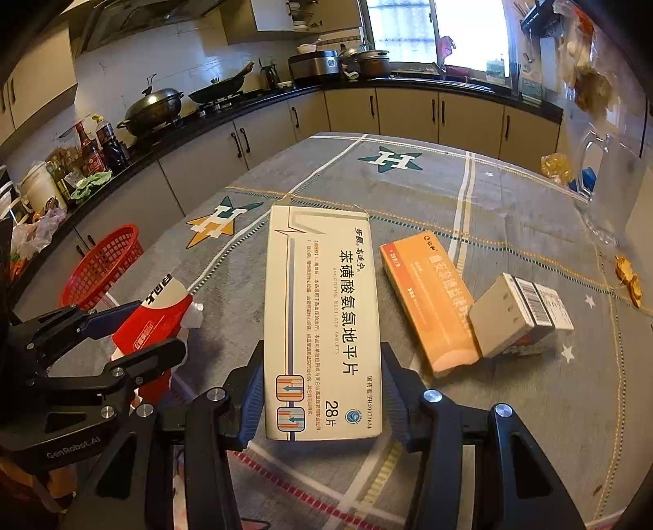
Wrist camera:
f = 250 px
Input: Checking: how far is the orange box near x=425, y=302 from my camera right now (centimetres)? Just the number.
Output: 15
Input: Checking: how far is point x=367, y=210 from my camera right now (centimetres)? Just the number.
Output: 26
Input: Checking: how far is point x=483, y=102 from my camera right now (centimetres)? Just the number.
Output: 83
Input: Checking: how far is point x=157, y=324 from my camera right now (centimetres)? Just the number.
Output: 12
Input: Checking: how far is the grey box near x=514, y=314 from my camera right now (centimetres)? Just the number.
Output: 10
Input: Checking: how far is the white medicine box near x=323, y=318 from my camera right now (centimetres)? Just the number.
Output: 11
